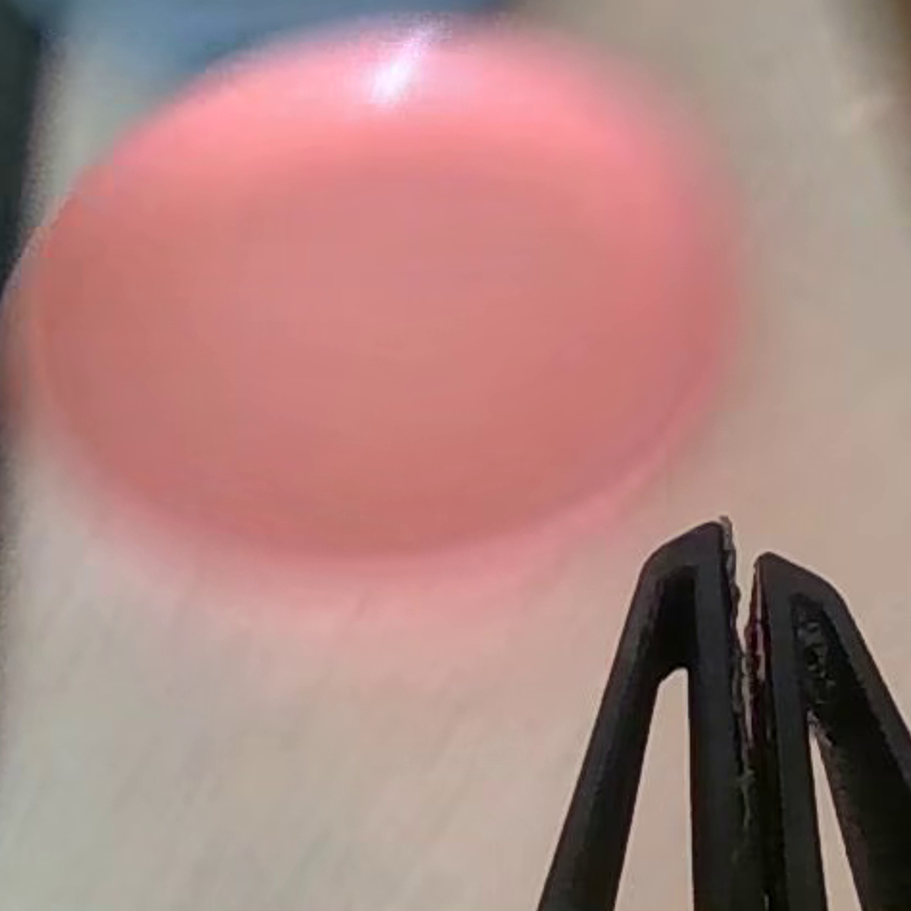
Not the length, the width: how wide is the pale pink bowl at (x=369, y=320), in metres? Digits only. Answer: 0.207
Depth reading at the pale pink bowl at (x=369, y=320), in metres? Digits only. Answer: 0.377
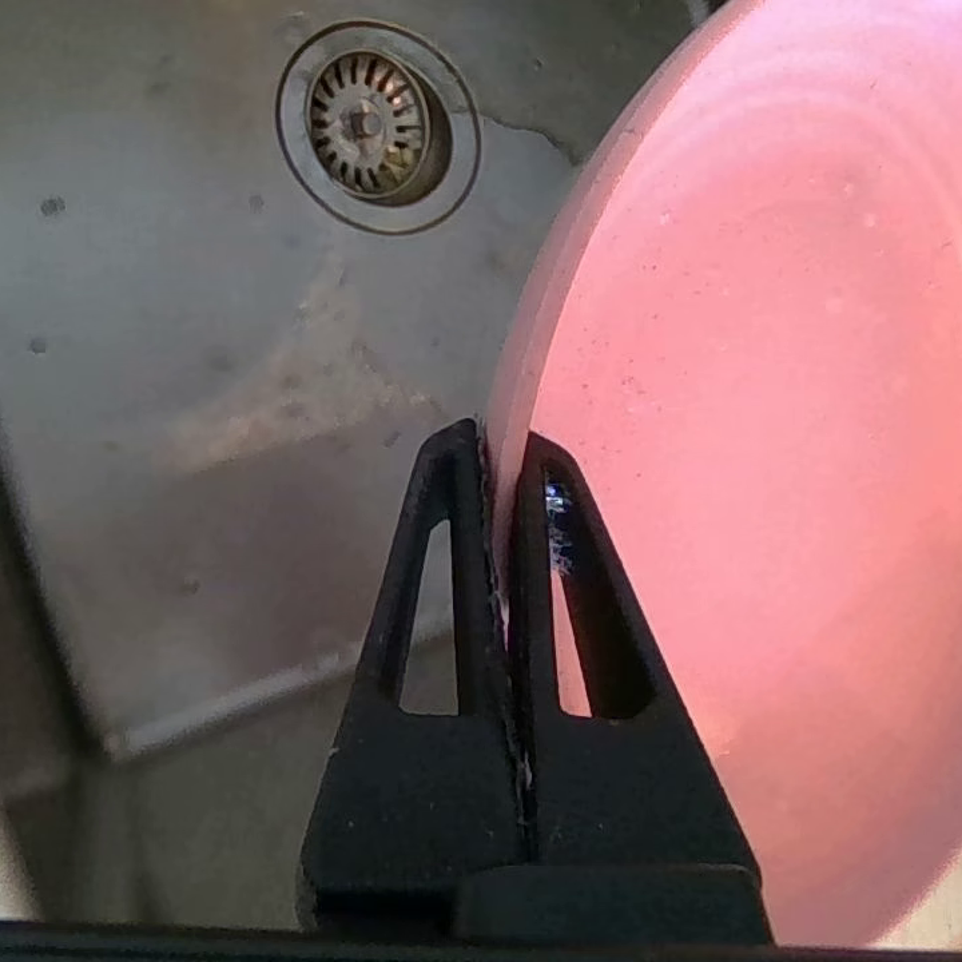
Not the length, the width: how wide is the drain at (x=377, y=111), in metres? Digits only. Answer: 0.110
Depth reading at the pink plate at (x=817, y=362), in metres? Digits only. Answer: 0.176
